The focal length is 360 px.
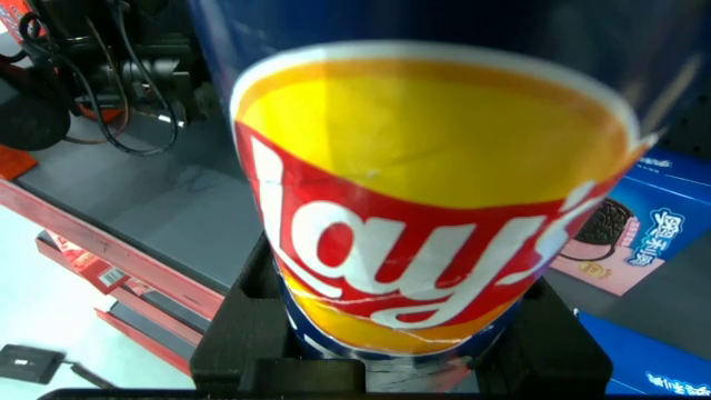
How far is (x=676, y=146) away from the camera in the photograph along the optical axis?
320 millimetres

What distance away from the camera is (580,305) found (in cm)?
32.8
